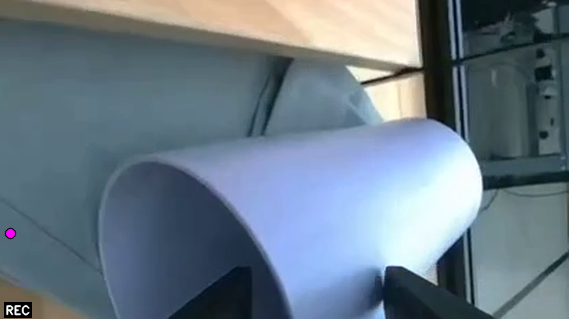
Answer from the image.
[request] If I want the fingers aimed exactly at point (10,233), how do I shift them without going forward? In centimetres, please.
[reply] 8.0 centimeters to the left, 0.9 centimeters up
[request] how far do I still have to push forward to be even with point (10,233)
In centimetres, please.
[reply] 1.0 centimeters
